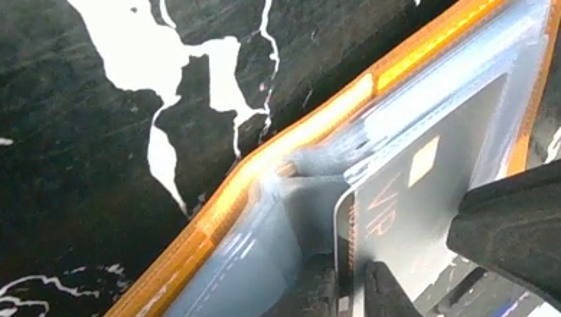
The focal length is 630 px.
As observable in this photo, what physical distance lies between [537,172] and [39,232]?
0.117 meters

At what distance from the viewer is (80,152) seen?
0.092m

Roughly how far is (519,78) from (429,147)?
0.111 feet

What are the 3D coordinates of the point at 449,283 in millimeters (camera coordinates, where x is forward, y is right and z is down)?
(241, 67, 50)

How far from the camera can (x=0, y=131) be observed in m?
0.082

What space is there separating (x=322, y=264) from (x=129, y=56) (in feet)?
0.208

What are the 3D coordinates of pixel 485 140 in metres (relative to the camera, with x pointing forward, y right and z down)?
(0.153, 0.052, -0.005)

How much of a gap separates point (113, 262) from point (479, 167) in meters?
0.098

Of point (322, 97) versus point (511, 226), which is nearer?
point (322, 97)

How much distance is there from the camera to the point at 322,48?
0.368 ft

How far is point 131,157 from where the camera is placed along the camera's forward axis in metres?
0.099

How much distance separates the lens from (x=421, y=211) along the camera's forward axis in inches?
5.84

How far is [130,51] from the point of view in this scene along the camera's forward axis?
8.8 cm

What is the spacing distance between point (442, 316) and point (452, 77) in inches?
7.08

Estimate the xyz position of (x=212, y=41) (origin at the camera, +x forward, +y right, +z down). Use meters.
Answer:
(0.096, -0.010, -0.017)

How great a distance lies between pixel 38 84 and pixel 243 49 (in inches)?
1.24

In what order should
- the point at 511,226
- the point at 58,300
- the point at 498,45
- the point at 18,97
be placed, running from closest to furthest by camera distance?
the point at 18,97, the point at 58,300, the point at 498,45, the point at 511,226

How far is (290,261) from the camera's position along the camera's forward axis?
0.129 m

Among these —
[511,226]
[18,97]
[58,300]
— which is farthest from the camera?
[511,226]

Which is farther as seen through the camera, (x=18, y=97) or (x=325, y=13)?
(x=325, y=13)

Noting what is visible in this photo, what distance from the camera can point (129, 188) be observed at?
0.101 meters

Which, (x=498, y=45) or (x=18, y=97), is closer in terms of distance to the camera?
(x=18, y=97)

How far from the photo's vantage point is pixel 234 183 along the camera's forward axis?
0.371 ft
